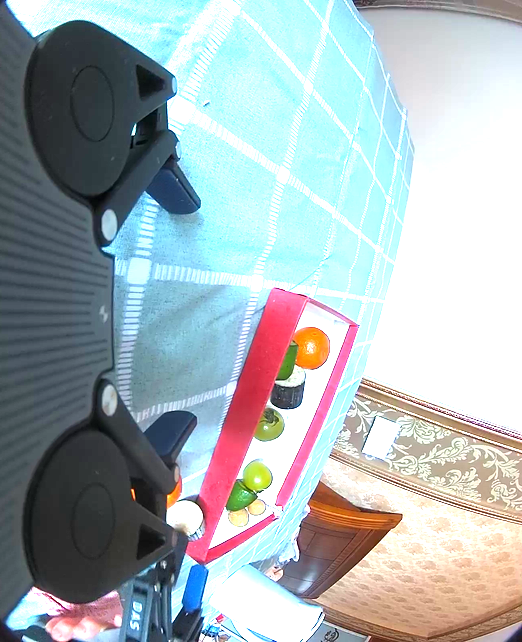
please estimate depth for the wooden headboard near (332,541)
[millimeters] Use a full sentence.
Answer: Along the camera's viewing axis, the wooden headboard near (332,541) is 1108 millimeters out.
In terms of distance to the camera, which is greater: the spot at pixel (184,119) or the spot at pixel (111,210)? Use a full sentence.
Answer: Of the pair the spot at pixel (184,119) and the spot at pixel (111,210), the one farther out is the spot at pixel (184,119).
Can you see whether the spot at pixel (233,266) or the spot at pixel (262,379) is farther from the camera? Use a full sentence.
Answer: For the spot at pixel (233,266) versus the spot at pixel (262,379), the deeper object is the spot at pixel (262,379).
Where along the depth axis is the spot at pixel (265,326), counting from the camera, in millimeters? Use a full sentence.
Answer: The spot at pixel (265,326) lies at roughly 240 millimeters from the camera.
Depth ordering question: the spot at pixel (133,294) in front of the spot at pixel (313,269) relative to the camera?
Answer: Yes
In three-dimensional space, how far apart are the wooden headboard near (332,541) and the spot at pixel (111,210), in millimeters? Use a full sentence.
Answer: The real-world distance between the wooden headboard near (332,541) and the spot at pixel (111,210) is approximately 1574 millimeters.
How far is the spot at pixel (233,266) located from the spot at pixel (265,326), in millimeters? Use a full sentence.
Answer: Going straight from the spot at pixel (233,266) to the spot at pixel (265,326) covers 62 millimeters.
